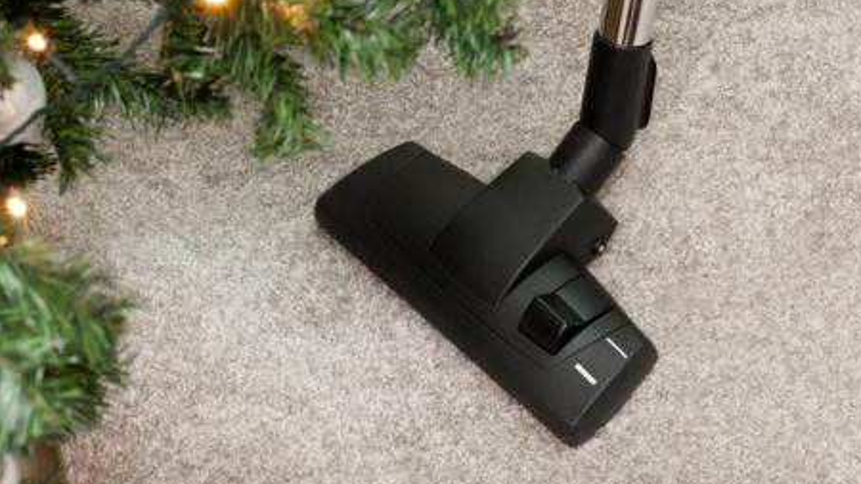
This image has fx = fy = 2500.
What is the distance between the camera and the black plastic joint?
1.69 metres
I'd like the distance from the camera to the vacuum cleaner head.
1.64 metres
At what distance from the camera does the spot at [465, 414] appear?
1.67 metres
What is the distance between the camera and the spot at [450, 299]?
1.66 metres
Give an estimate of the distance between the spot at [465, 414] and the vacuum cleaner head located at [500, 276].
0.11 metres
Give the 3D distance separating the black plastic joint located at [607, 111] and the spot at [783, 85].
0.16 metres
